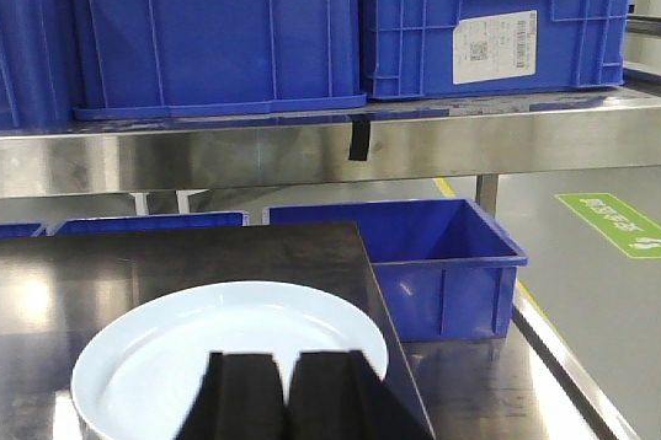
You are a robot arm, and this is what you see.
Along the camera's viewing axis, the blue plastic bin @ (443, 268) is 45.2 inches out.
